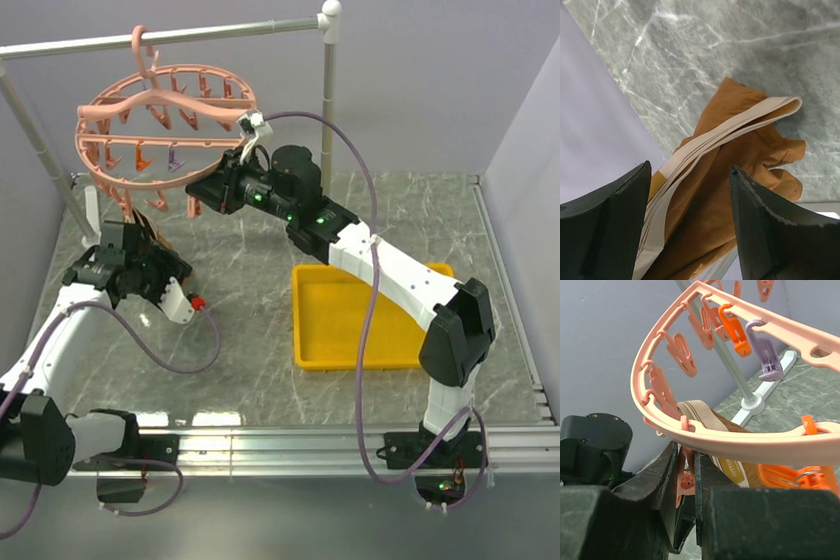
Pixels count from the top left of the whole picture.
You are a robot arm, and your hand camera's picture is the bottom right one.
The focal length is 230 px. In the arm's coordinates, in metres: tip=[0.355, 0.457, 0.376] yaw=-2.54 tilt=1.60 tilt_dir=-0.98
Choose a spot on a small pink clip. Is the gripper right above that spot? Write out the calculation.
Small pink clip: pixel (686, 475)
Where the gripper would land: (687, 447)
Error right in the image ≈ -0.007 m
Error up in the image ≈ -0.013 m
Image right, in the arm's axes = (cos(yaw), sin(yaw)) = (cos(-2.54), sin(-2.54)) = (-0.824, -0.566)
Image up, in the arm's axes = (-sin(yaw), cos(yaw)) = (0.566, -0.824)
Move = error right × image right + error up × image up = -0.007 × (-0.824, -0.566) + (-0.013) × (0.566, -0.824) = (-0.002, 0.015) m
Target = tip + move = (0.355, 0.457) + (-0.002, 0.015) = (0.353, 0.472) m
Length of the move = √((-0.002)² + 0.015²) = 0.015 m
Lined up (within 0.02 m)? 0.015 < 0.02, so yes
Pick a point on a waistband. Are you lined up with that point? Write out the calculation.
Waistband: pixel (706, 411)
Where the gripper would land: (687, 447)
Error right in the image ≈ -0.001 m
Error up in the image ≈ 0.057 m
Image right, in the arm's axes = (cos(yaw), sin(yaw)) = (cos(-2.54), sin(-2.54)) = (-0.824, -0.566)
Image up, in the arm's axes = (-sin(yaw), cos(yaw)) = (0.566, -0.824)
Move = error right × image right + error up × image up = -0.001 × (-0.824, -0.566) + 0.057 × (0.566, -0.824) = (0.033, -0.046) m
Target = tip + move = (0.355, 0.457) + (0.033, -0.046) = (0.388, 0.411) m
Length of the move = √(0.033² + (-0.046)²) = 0.057 m
Lined up (within 0.02 m)? 0.057 ≥ 0.02, so no
